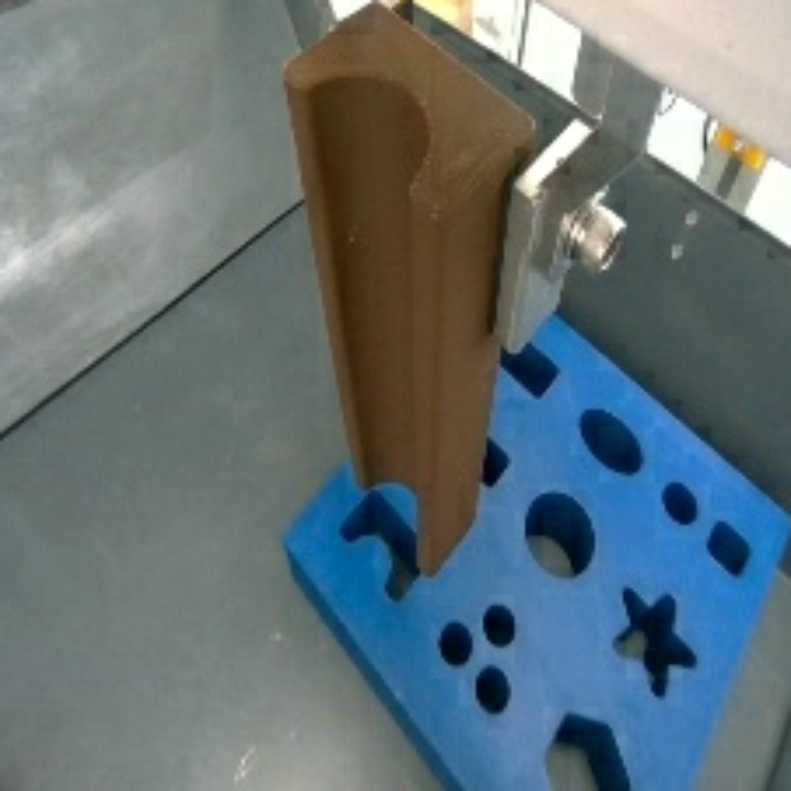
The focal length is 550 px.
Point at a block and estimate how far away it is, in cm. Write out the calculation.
Location: (596, 610)
Opposite edges: (396, 713), (734, 470)
Span in the image = √((734 − 396)² + (713 − 470)²) = 416 px
Actual span ≈ 24.8 cm
Distance = focal length × actual span / span in the image = 550 × 24.8 / 416 = 32.8 cm
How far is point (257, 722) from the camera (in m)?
0.325
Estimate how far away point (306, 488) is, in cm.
39.9
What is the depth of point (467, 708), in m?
0.288
